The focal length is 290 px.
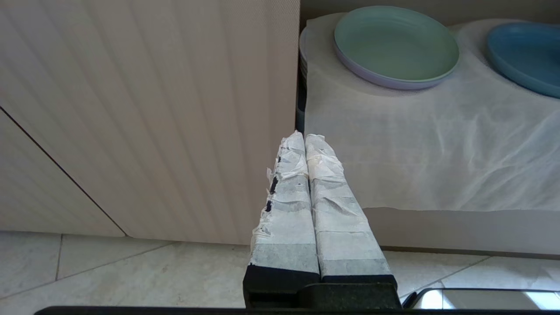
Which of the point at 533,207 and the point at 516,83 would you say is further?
the point at 533,207

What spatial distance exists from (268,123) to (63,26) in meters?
0.236

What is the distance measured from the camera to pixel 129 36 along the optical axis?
0.934 feet

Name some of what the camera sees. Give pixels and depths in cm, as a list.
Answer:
- plate (525, 52): 47.6 cm

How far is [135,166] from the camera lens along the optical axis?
18.13 inches

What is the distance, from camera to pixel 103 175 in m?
0.485

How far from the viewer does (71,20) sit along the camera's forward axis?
27.6 cm

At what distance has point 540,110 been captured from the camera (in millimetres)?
392

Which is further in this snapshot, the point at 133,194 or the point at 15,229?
the point at 15,229

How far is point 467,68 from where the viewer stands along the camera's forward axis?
44.2 centimetres

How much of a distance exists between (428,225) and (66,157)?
70.0 cm

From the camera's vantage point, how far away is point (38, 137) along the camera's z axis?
0.418m

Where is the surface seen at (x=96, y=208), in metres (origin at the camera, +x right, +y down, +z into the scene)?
(-0.381, 0.096, 0.584)

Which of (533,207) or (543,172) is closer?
(543,172)

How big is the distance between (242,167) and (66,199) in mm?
390

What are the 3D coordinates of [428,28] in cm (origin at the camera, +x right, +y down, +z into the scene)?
(25.6, -22.9, 48.4)

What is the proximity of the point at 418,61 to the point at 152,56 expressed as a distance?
39.3 cm

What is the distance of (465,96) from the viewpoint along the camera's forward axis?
413mm
